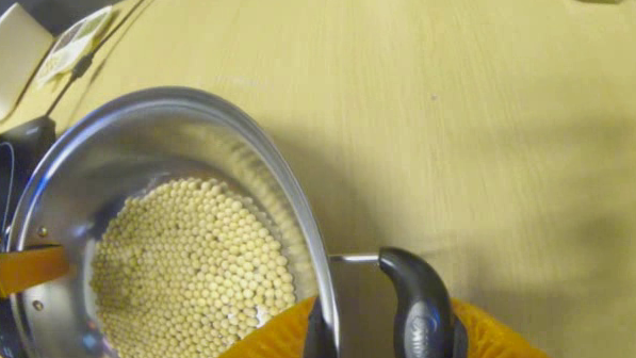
Prompt: Check which of the spot at x=500, y=306 and the spot at x=200, y=57 is farther from the camera.
Response: The spot at x=200, y=57

Prompt: Say which is nearer to the lens: the spot at x=335, y=190 or the spot at x=566, y=283.
Response: The spot at x=566, y=283

Prompt: Which one is more distant from the lens: the spot at x=308, y=332 or the spot at x=410, y=85?
Response: The spot at x=410, y=85

Prompt: How far is the spot at x=566, y=283 to the spot at x=335, y=190, in millimetres?
Response: Approx. 158 millimetres

